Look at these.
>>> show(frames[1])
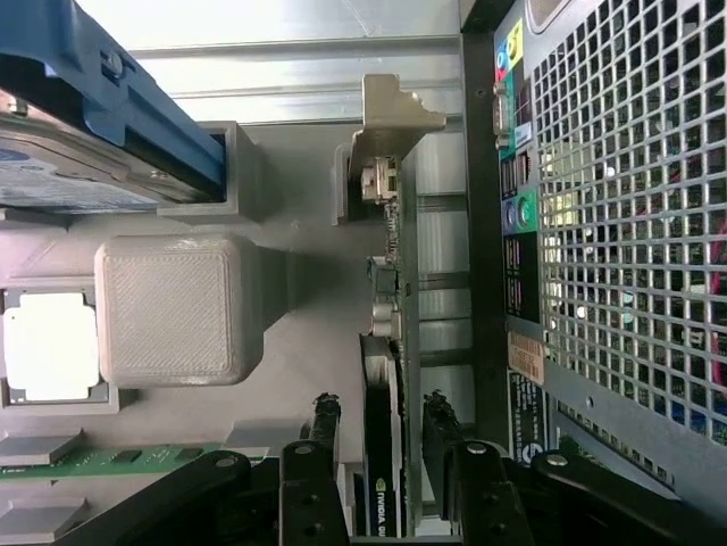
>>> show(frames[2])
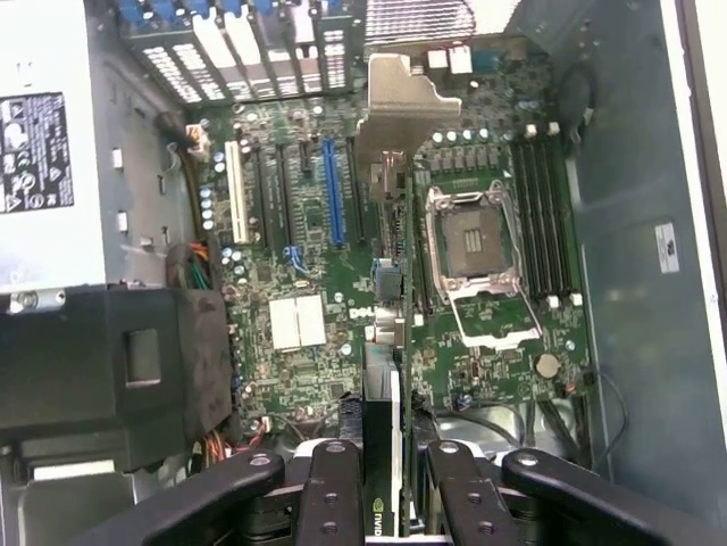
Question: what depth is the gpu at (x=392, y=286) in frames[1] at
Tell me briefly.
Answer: Close to 15.2 centimetres.

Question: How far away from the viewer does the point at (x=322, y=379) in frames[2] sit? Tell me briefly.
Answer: Estimated at 38.0 centimetres.

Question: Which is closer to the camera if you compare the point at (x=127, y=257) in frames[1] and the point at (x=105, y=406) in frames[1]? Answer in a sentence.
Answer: The point at (x=127, y=257) in frames[1] sits closer.

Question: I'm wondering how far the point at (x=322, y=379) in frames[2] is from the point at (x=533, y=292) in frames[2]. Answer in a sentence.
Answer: They're about 19.5 centimetres apart.

